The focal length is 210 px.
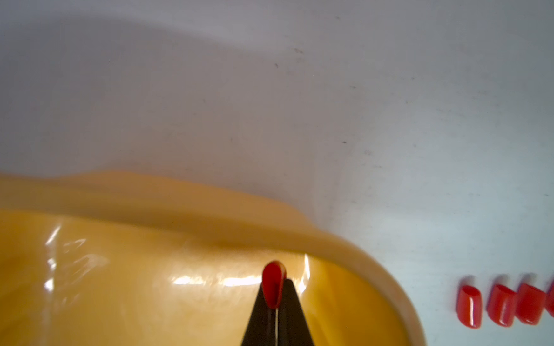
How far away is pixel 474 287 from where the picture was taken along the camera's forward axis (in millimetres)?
144

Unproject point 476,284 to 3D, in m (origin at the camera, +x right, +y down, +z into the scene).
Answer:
(0.135, 0.070, 0.148)

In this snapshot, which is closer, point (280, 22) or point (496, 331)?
point (280, 22)

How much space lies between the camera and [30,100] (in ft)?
0.295

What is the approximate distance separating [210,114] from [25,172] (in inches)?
3.39

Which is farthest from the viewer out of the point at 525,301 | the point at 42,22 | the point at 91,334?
the point at 525,301

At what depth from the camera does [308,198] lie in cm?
11.8

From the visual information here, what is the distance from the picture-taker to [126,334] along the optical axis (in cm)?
11.5

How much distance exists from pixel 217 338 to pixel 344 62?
0.157 meters

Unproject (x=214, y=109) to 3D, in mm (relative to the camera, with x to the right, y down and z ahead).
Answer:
(-30, -28, 102)

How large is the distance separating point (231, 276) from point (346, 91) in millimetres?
111

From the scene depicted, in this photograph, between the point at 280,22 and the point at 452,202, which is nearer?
the point at 280,22

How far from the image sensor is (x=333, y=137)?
11.4cm

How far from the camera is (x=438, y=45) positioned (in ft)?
0.372

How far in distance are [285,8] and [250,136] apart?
0.191 ft

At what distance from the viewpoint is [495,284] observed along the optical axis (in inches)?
5.91

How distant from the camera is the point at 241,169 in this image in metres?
0.109

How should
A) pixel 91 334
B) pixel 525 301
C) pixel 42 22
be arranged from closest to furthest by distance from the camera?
pixel 42 22 → pixel 91 334 → pixel 525 301

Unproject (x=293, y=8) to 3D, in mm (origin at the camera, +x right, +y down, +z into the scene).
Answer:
(7, -73, 99)

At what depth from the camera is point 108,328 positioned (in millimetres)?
113

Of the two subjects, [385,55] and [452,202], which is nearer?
[385,55]

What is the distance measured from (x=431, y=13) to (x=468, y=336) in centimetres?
19.8

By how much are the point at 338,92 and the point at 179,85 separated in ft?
0.256
